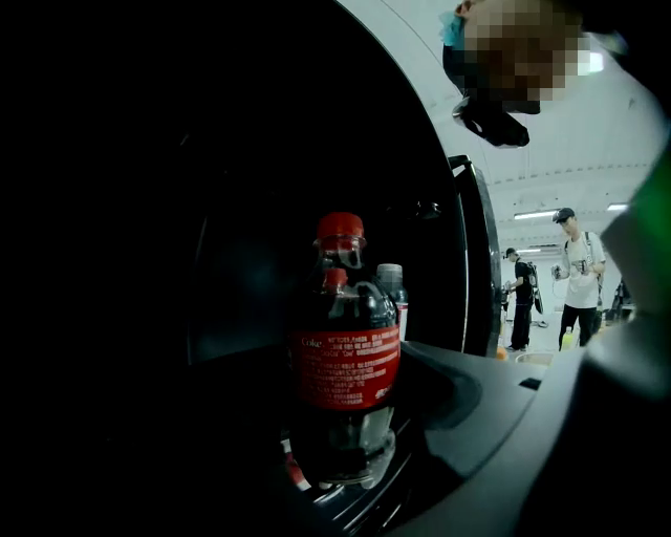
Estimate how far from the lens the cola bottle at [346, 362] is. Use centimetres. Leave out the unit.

6.2

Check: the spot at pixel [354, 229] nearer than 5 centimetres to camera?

no

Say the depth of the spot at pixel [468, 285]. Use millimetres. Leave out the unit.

192

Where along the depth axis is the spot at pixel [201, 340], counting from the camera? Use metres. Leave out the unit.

0.203

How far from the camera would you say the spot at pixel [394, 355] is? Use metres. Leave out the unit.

0.072

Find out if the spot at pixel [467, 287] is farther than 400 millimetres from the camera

no

